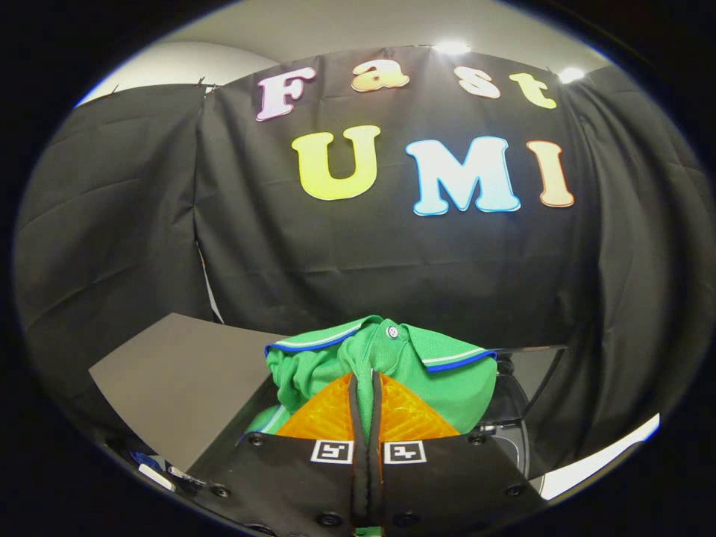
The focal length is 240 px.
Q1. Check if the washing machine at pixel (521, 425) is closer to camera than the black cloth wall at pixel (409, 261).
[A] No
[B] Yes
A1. B

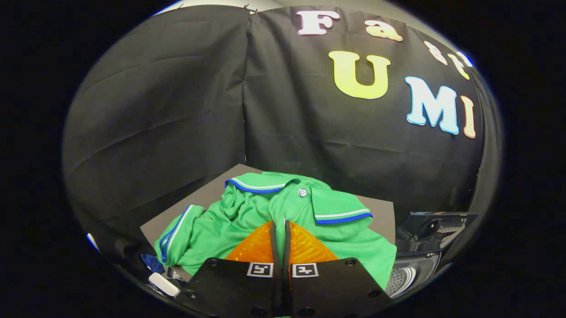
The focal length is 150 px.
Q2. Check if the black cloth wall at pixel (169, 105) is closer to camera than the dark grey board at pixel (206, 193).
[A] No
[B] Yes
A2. A

